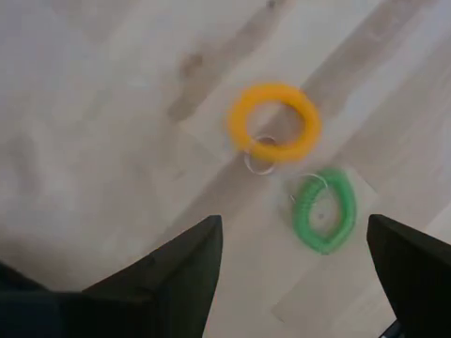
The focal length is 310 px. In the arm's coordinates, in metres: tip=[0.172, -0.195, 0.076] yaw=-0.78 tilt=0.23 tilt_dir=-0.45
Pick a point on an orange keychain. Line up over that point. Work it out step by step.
Orange keychain: pixel (269, 92)
Where the gripper would land: (249, 165)
Gap right in the image ~ 0.012 m
Gap up in the image ~ 0.044 m
Image right, in the arm's axes = (cos(yaw), sin(yaw)) = (cos(-0.78), sin(-0.78)) = (0.711, -0.703)
Image up, in the arm's axes = (-sin(yaw), cos(yaw)) = (0.703, 0.711)
Move = gap right * image right + gap up * image up = 0.012 * (0.711, -0.703) + 0.044 * (0.703, 0.711) = (0.039, 0.023) m
Goal = tip + move = (0.172, -0.195) + (0.039, 0.023) = (0.211, -0.172) m
Distance to move = sqrt(0.039**2 + 0.023**2) = 0.045 m
Already lined up (within 0.02 m)? 0.045 >= 0.02, so no
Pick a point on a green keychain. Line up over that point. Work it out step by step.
Green keychain: pixel (323, 244)
Where the gripper would land: (249, 165)
Gap right in the image ~ 0.051 m
Gap up in the image ~ -0.060 m
Image right, in the arm's axes = (cos(yaw), sin(yaw)) = (cos(-0.78), sin(-0.78)) = (0.711, -0.703)
Image up, in the arm's axes = (-sin(yaw), cos(yaw)) = (0.703, 0.711)
Move = gap right * image right + gap up * image up = 0.051 * (0.711, -0.703) + (-0.060) * (0.703, 0.711) = (-0.006, -0.079) m
Goal = tip + move = (0.172, -0.195) + (-0.006, -0.079) = (0.166, -0.274) m
Distance to move = sqrt((-0.006)**2 + (-0.079)**2) = 0.079 m
Already lined up (within 0.02 m)? 0.079 >= 0.02, so no
